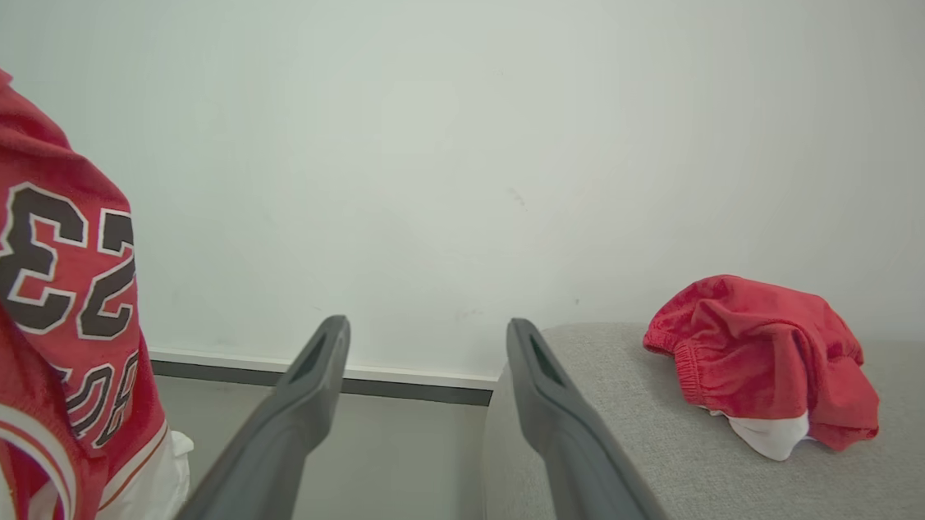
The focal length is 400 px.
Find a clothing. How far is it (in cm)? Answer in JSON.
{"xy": [760, 344], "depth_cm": 27.8}
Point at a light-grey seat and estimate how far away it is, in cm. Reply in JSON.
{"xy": [855, 506], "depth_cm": 23.9}
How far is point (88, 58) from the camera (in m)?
0.60
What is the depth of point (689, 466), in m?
0.28
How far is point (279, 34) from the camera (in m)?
0.58
